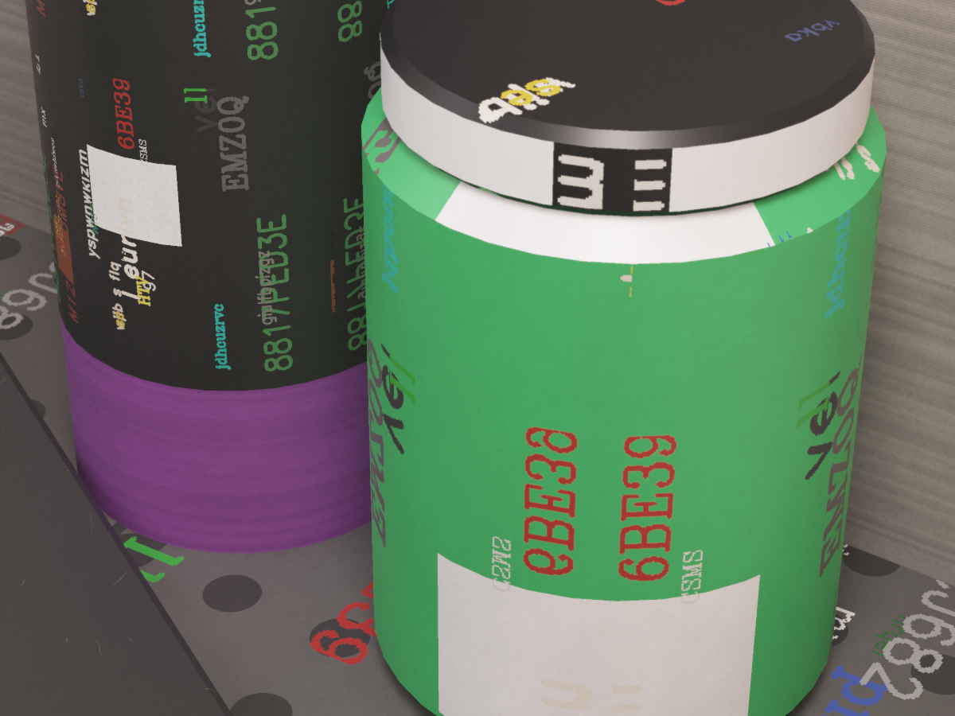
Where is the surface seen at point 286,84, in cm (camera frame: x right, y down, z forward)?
(-3.5, -4.9, 42.9)

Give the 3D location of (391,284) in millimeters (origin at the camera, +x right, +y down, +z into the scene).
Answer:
(-14, -12, 395)

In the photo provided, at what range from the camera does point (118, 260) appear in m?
0.453

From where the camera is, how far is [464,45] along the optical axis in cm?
38.4

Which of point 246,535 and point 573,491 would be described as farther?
point 246,535

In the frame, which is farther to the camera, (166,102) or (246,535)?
(246,535)

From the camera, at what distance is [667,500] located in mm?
392

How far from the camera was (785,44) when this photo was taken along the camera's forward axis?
1.263 feet

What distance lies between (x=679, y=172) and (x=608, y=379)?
0.037 metres

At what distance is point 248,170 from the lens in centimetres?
43.6

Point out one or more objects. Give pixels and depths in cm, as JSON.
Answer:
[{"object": "jar", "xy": [615, 348], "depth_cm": 37.5}]

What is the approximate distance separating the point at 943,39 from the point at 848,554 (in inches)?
4.58

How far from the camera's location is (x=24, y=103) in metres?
0.575

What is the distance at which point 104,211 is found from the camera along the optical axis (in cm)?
44.8

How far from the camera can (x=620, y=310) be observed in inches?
14.60

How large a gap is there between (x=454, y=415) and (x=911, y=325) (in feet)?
0.347

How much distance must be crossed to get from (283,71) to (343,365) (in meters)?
0.067

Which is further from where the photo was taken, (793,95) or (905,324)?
(905,324)
